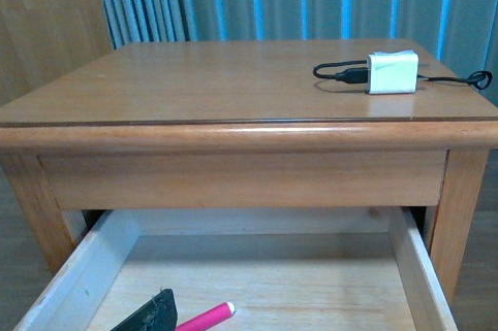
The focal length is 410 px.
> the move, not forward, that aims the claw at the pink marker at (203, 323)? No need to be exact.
108 millimeters left, 230 millimeters down
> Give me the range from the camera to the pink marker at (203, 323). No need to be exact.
402 millimeters
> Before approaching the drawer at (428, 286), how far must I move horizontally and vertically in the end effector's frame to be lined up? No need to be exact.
102 millimeters right, 174 millimeters down
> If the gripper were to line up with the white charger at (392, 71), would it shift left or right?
right
